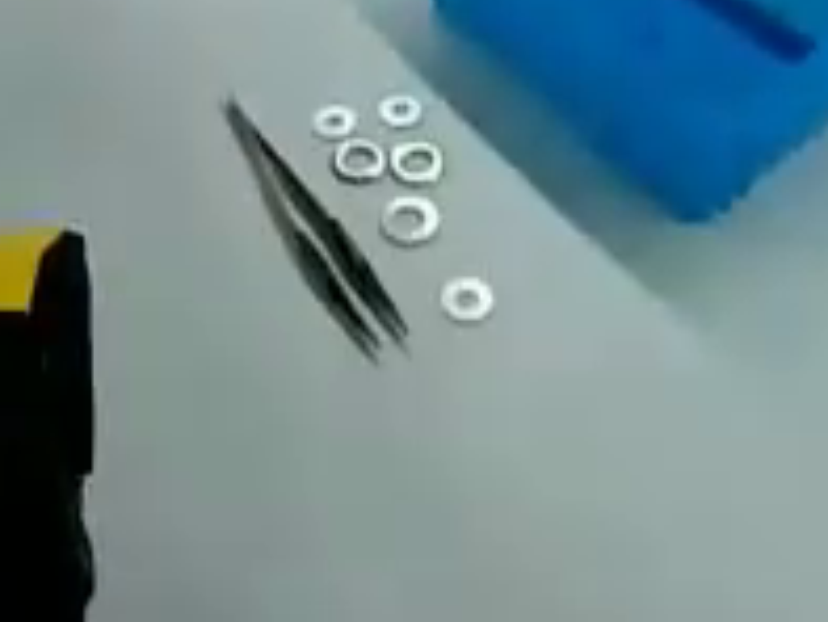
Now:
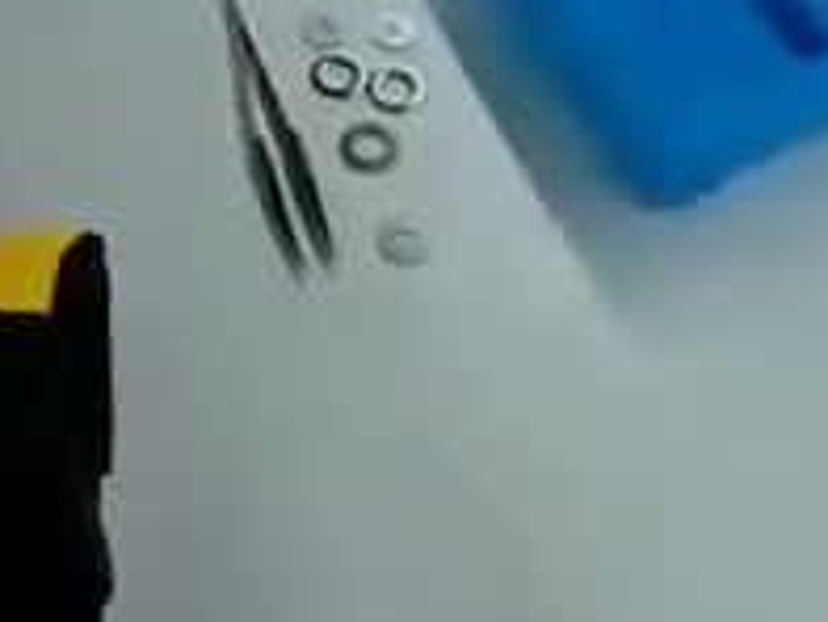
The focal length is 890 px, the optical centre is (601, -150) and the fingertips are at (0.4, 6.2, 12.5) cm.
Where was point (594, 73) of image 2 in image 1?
[602, 111]
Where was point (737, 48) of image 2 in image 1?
[726, 63]
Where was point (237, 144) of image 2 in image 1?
[279, 241]
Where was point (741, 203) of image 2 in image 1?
[767, 203]
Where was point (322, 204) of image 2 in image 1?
[379, 283]
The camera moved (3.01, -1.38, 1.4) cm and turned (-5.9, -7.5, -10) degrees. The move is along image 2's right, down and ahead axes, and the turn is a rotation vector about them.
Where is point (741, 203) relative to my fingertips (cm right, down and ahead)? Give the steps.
Match in image 1: (767, 203)
Lens distortion: significant, but it mostly cancels in the depth
Without the rotation = (767, 203) rotated by (5.9, 7.5, 10) degrees = (826, 142)
Shift in x = 826 − 741 = 85 px
Pixels from centre = 826 − 601 = 225 px
Depth = (focal length × move right − pixels from centre × move ahead) / shift = (890 × 3.01 − 225 × 1.4) / 85 = (2678.9 − 315) / 85 = 2363.9 / 85 = 27.8 cm
Right of the camera ≈ 4.7 cm
Down from the camera ≈ 11.8 cm
Offset = (right, down, depth) − fingertips = (4.7, 11.8, 27.8) − (0.4, 6.2, 12.5) = (4.3, 5.6, 15.3) cm
Would the fingertips close on that exact spot? no
